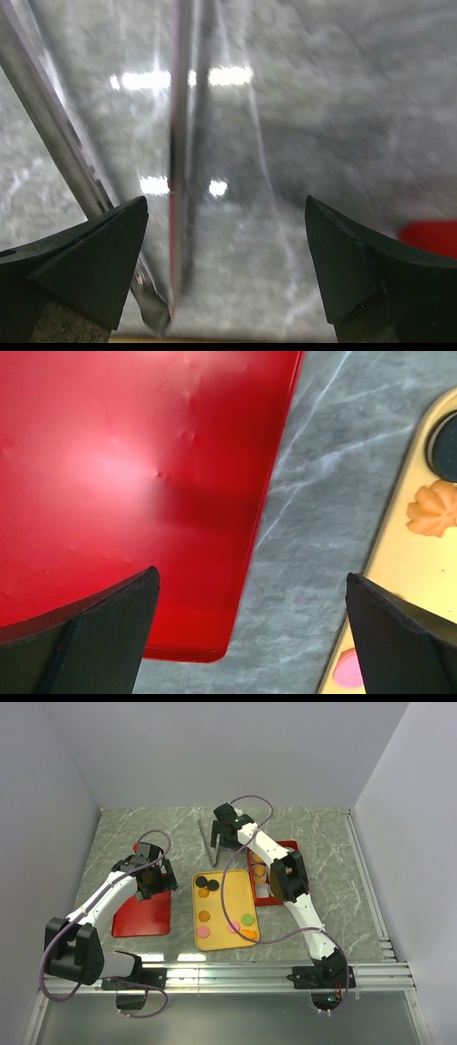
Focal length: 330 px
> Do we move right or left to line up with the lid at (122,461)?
left
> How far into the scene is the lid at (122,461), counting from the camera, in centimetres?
19.3
